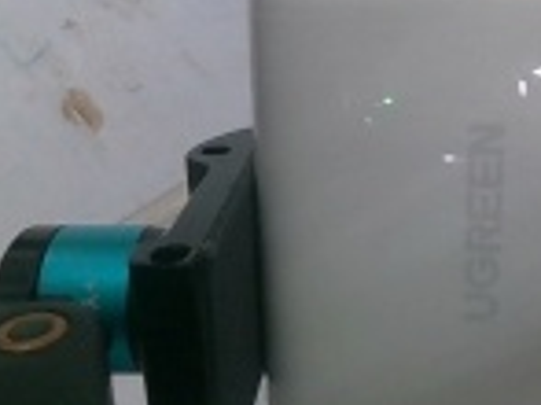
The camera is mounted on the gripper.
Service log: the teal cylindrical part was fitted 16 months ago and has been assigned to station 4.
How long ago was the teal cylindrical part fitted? 16 months ago
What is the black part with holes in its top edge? a bracket or mount
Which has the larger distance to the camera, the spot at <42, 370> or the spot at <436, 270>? the spot at <436, 270>
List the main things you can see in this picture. a pale branded device, a black bracket, a teal cylinder, a light wall or surface
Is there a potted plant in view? No, there is no potted plant in view.
